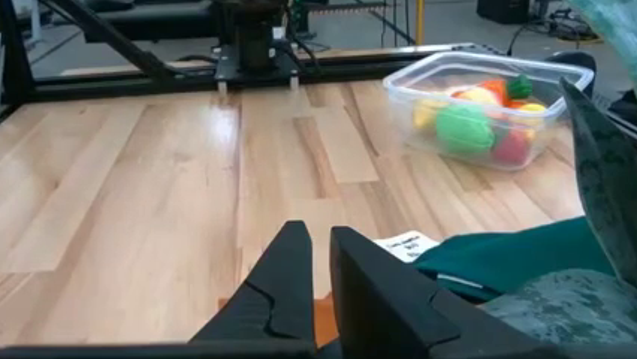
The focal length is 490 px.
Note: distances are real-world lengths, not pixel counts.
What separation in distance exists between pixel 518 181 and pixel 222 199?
0.275m

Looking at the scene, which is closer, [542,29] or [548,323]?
[548,323]

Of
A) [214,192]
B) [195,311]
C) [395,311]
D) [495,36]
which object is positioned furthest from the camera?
[495,36]

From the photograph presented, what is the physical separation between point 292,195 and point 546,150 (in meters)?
0.273

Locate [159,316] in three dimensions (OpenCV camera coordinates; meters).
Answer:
(-0.106, 0.091, 0.314)

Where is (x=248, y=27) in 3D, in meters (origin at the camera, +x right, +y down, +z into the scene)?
(-0.103, -0.224, 0.699)

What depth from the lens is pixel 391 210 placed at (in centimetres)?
42.7

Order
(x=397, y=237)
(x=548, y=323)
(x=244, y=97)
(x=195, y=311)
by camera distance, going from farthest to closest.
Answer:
(x=244, y=97), (x=397, y=237), (x=195, y=311), (x=548, y=323)

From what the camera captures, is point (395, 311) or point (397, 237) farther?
point (397, 237)

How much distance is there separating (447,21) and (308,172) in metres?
4.970

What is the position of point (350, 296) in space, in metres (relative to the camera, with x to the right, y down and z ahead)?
(0.005, 0.020, 0.086)

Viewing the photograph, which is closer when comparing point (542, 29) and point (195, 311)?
point (195, 311)

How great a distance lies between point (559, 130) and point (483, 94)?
10.2 centimetres

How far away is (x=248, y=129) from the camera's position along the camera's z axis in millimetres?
588

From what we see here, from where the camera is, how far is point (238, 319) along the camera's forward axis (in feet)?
0.213

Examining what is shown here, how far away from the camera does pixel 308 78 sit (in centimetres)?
74.3

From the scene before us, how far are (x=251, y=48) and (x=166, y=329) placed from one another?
0.503 metres

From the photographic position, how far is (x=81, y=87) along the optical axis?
0.708 m

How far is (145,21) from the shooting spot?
993 millimetres

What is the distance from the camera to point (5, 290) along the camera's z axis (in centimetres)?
33.3

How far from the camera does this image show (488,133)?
0.472 metres

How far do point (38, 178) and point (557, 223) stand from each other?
1.546 ft

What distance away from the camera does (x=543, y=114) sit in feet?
1.450
